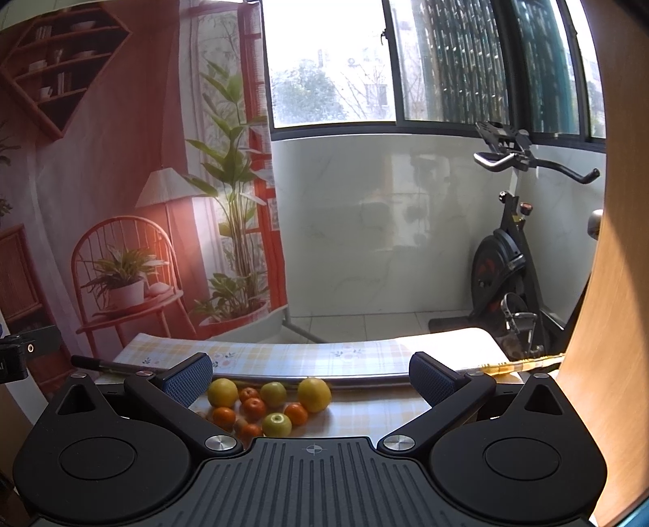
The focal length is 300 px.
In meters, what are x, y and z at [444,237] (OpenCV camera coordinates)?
(0.712, -0.244, 1.486)

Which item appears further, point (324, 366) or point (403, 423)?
point (324, 366)

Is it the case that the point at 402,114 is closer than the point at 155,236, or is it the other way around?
the point at 155,236

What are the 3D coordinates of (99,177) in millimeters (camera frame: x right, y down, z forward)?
(-711, -359, 799)

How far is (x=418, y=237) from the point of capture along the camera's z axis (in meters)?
1.506

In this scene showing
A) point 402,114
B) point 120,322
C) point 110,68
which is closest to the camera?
point 110,68

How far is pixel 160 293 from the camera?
105.8 centimetres

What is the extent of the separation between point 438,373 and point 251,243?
1.227m

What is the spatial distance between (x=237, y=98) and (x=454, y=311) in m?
1.559

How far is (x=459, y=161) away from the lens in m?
1.312

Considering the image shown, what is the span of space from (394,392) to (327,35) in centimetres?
168.4

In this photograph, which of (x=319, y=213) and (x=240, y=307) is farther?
(x=319, y=213)

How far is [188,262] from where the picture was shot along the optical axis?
1.114m

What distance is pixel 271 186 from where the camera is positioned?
49.73 inches

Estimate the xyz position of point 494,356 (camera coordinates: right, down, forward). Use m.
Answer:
(0.398, 0.157, 0.556)

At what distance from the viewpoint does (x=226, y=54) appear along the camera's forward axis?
939mm

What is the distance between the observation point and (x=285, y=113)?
1445 mm

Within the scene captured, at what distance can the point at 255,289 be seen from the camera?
4.403 feet

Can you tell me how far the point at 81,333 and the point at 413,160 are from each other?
64.37 inches

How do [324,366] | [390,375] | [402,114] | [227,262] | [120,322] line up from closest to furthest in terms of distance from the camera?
1. [390,375]
2. [324,366]
3. [120,322]
4. [227,262]
5. [402,114]

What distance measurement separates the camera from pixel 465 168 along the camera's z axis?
1.320m

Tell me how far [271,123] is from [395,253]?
3.175 ft

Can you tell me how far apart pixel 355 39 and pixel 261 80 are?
642 millimetres
